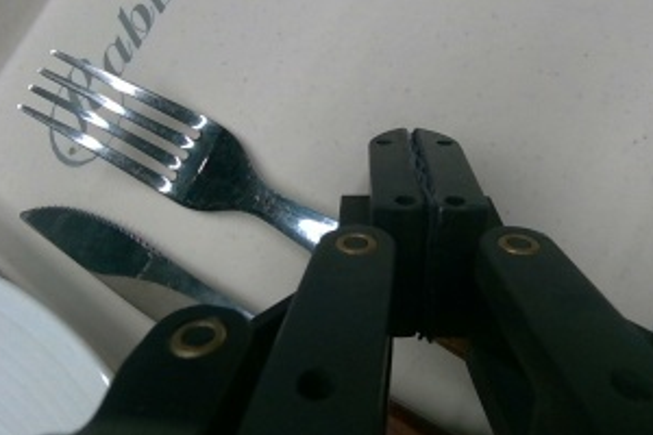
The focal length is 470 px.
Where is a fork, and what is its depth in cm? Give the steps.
Pixel: (207, 179)
Edges: (161, 191), (206, 116)
Size in pixels = √((206 − 161)² + (191 − 116)²) = 87 px
Physical size ≈ 2.4 cm
Distance from the camera = focal length × physical size / size in pixels = 470 × 2.4 / 87 = 13.0 cm
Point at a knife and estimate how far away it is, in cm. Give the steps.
Pixel: (127, 264)
Edges: (116, 292), (148, 245)
Size in pixels = √((148 − 116)² + (292 − 245)²) = 57 px
Physical size ≈ 1.5 cm
Distance from the camera = focal length × physical size / size in pixels = 470 × 1.5 / 57 = 12.4 cm
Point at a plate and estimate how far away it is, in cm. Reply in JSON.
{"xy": [11, 375], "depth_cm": 9.7}
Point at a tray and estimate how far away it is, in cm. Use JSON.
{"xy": [621, 59], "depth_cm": 10.6}
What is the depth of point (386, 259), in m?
0.07
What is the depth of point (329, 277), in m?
0.07
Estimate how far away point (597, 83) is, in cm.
10.6
